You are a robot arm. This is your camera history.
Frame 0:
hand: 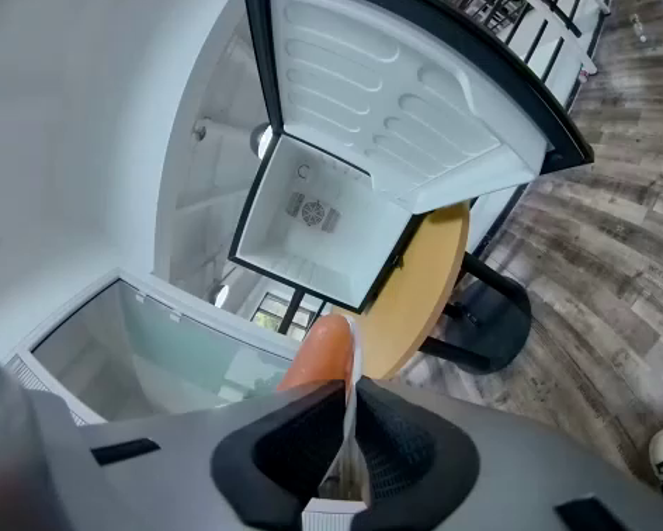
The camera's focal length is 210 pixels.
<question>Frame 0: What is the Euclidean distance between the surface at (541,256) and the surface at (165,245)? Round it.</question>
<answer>274 cm</answer>
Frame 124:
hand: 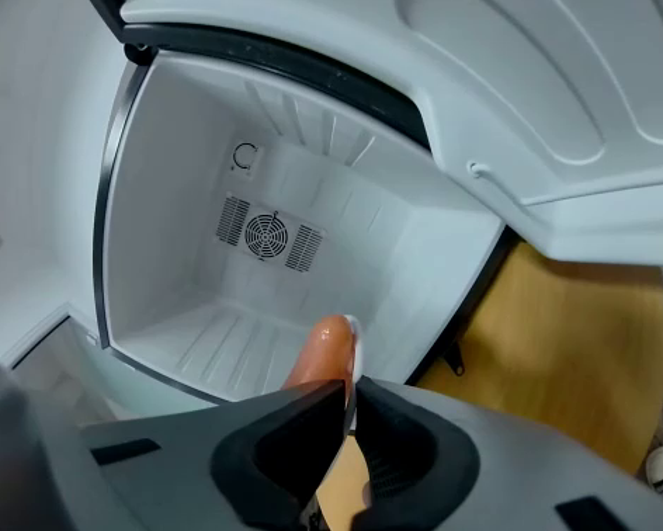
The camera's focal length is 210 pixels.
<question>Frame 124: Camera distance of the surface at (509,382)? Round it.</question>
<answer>16 cm</answer>
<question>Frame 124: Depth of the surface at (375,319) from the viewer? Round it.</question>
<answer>39 cm</answer>
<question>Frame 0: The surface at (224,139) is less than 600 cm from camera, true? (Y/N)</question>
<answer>Y</answer>
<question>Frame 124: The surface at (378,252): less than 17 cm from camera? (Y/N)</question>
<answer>N</answer>
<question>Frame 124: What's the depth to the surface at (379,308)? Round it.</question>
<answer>39 cm</answer>
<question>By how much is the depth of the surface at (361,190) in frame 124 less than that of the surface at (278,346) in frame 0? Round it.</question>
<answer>115 cm</answer>
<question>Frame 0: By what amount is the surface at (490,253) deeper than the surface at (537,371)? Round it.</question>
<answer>53 cm</answer>
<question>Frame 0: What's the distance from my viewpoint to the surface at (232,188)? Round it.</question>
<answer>383 cm</answer>
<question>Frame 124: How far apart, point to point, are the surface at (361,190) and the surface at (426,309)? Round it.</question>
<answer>24 cm</answer>
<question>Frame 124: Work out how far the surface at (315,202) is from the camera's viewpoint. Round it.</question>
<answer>39 cm</answer>
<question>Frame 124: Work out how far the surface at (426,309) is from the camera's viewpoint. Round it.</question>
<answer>27 cm</answer>
